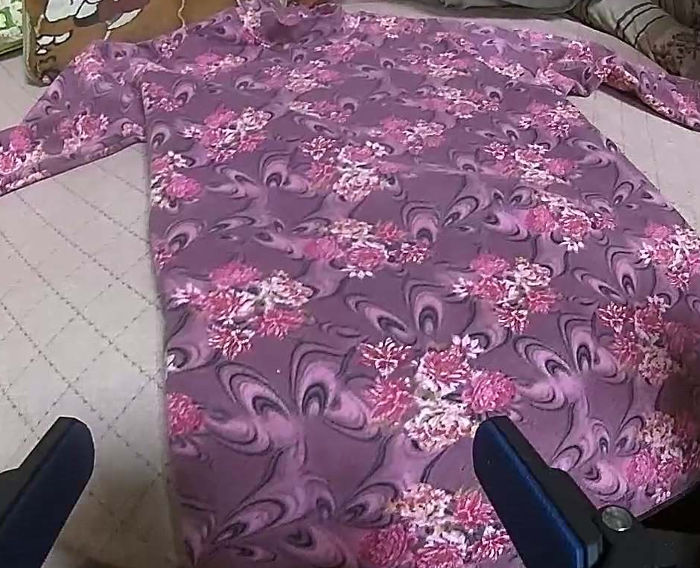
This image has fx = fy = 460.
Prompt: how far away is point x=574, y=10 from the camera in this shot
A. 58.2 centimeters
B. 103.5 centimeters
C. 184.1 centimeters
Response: A

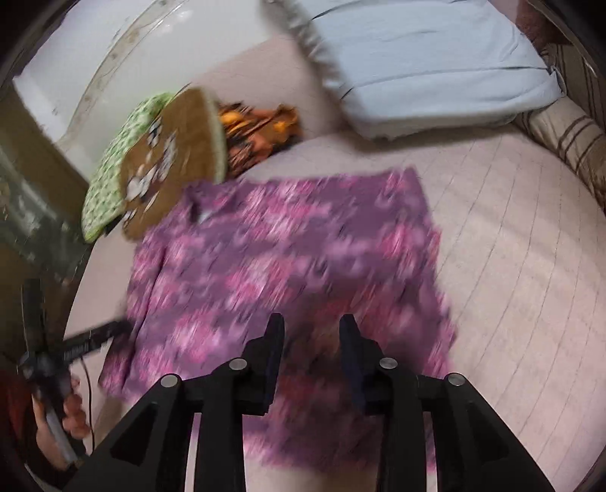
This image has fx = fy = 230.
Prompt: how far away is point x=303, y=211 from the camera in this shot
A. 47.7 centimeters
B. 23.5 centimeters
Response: B

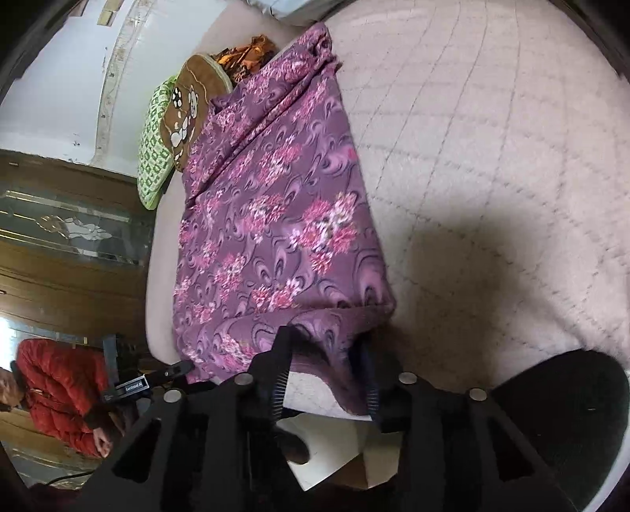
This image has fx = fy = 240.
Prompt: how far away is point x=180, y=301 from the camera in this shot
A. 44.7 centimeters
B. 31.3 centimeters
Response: B

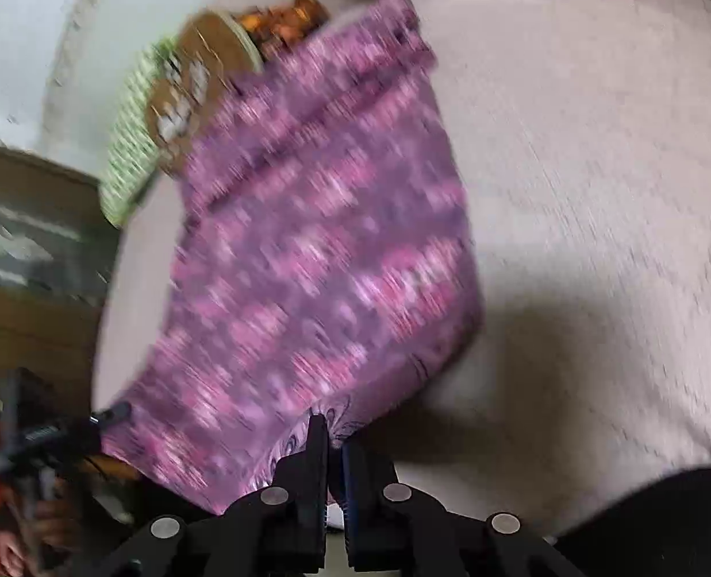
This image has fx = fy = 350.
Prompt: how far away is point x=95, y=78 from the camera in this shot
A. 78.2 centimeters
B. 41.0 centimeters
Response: A

